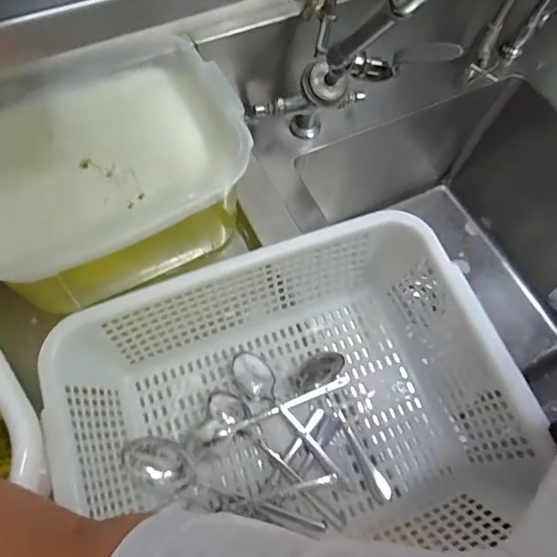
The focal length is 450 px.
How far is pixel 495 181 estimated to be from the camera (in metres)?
1.052

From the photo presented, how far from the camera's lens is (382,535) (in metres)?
0.480

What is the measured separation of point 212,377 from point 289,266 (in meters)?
0.171

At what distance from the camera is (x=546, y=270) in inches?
43.92

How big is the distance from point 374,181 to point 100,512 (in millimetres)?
847

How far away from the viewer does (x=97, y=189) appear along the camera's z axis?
0.504m

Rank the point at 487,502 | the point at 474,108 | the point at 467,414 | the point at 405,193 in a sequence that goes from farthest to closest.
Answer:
the point at 405,193 > the point at 474,108 > the point at 467,414 > the point at 487,502

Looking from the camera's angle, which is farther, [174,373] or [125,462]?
[174,373]

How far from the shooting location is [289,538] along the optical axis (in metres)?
0.196

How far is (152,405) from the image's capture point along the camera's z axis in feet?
1.774

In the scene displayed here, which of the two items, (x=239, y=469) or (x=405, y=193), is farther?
(x=405, y=193)

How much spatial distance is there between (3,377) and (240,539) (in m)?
0.289

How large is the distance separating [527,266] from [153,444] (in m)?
1.018

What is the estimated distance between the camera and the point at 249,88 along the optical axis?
0.739m

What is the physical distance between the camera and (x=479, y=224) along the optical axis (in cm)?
113.7

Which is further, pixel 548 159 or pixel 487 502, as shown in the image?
pixel 548 159

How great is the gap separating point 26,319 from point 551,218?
42.91 inches

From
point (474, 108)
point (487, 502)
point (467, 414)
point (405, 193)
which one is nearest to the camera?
point (487, 502)

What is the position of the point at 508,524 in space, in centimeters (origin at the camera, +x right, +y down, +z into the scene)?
(21.4, 22.9, 42.5)

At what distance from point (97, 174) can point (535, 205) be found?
97.3 centimetres

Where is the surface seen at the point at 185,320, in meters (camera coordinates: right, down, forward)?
(-0.111, 0.050, 0.529)

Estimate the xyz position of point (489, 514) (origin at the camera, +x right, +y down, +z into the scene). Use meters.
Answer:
(0.207, 0.232, 0.448)

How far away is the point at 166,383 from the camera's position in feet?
1.807
